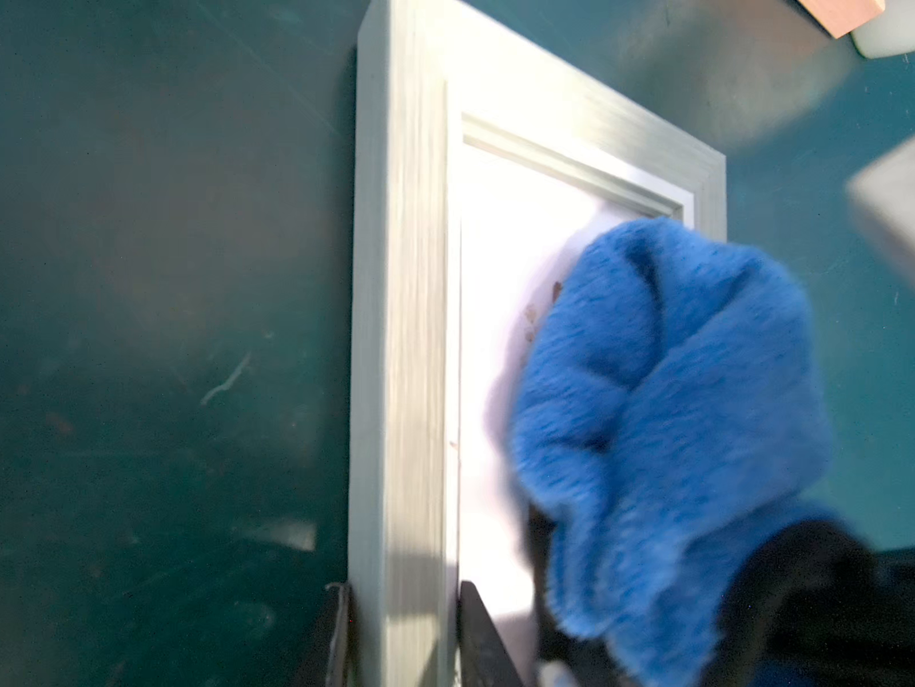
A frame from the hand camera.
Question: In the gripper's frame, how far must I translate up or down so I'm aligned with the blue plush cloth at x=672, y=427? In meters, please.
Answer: up 0.037 m

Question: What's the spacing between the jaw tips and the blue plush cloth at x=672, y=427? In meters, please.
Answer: 0.070 m

